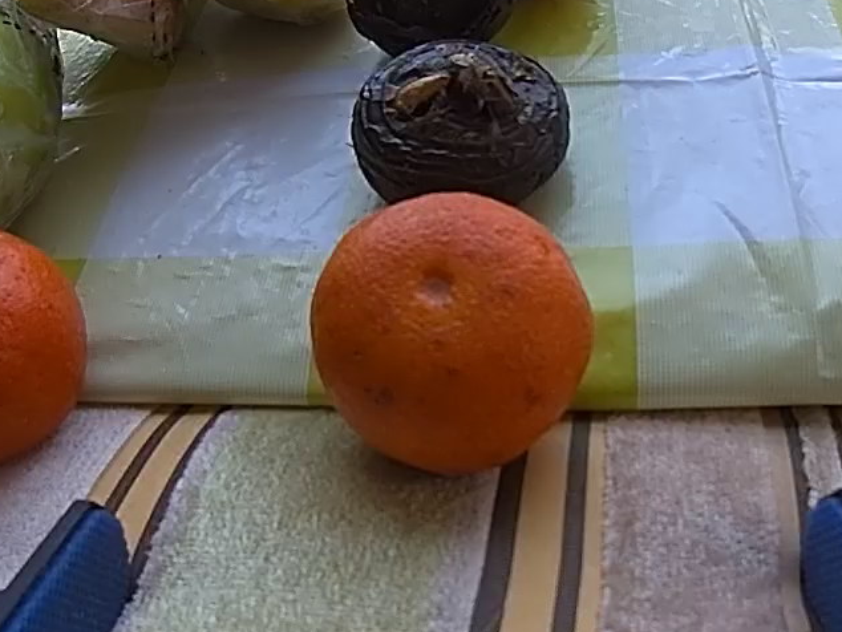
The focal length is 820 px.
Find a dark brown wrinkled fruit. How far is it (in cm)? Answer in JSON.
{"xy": [452, 116], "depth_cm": 14.3}
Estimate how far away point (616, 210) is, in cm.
15.3
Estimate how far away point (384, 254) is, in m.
0.114
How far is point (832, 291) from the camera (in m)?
0.136
